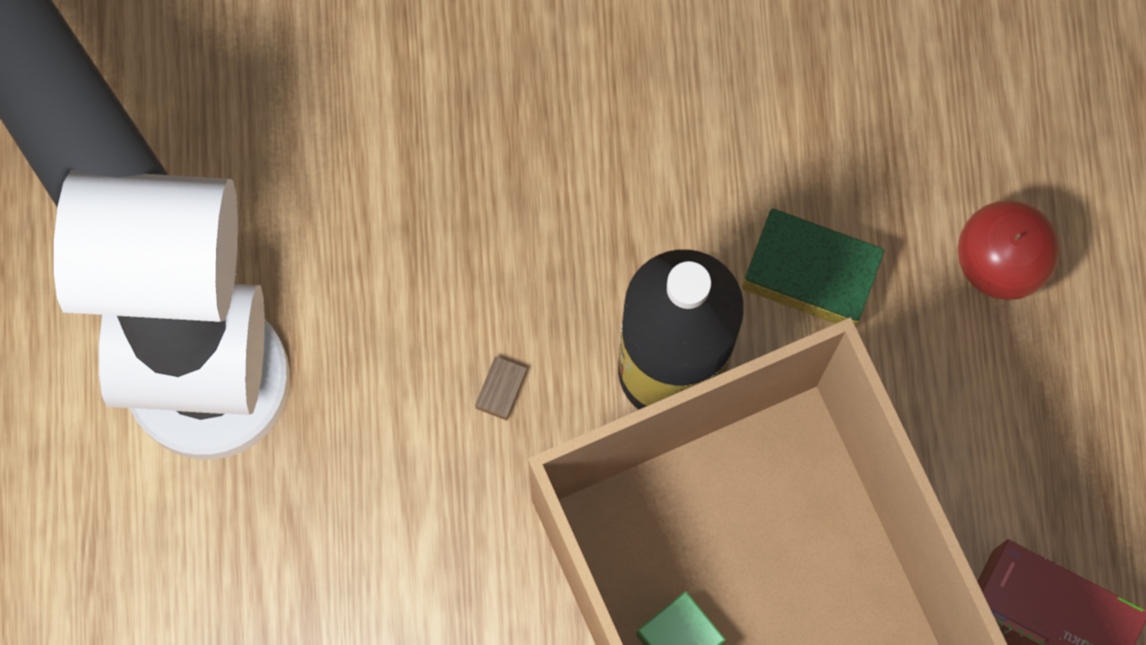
Prompt: Please compute the straight-line distance between the block at (500, 388) and the sponge at (812, 268). Answer in m. No need to be exact.
Response: 0.3 metres.

Prompt: Estimate the extra distance from the camera to the point at (697, 243) compared with the bottle at (677, 325). Answer in m. No need to be exact.
Response: 0.3 metres.

Prompt: Seen from the camera, which is farther off, the point at (727, 309) or the point at (460, 80)?
Response: The point at (460, 80).

Prompt: Would you say the block at (500, 388) lies more than 1 metre from where the camera is? Write 1 for yes and 0 for no.
Response: 1

Prompt: Determine whether the sponge at (812, 268) is located at a distance greater than 4.8 metres from the camera. Write 1 for yes and 0 for no.
Response: 0

